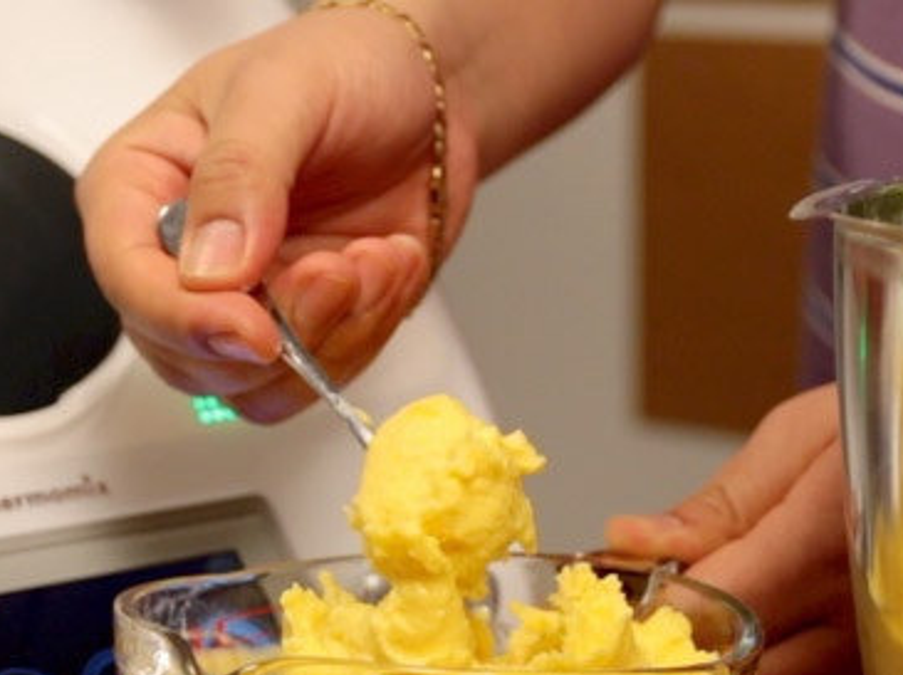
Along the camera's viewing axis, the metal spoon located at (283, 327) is 87.2 centimeters out.
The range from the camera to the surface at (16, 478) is 89.3 centimeters.
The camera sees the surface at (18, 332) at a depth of 93.1 centimeters.
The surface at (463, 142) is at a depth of 100.6 centimeters.
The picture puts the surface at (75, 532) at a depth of 89.5 centimeters.
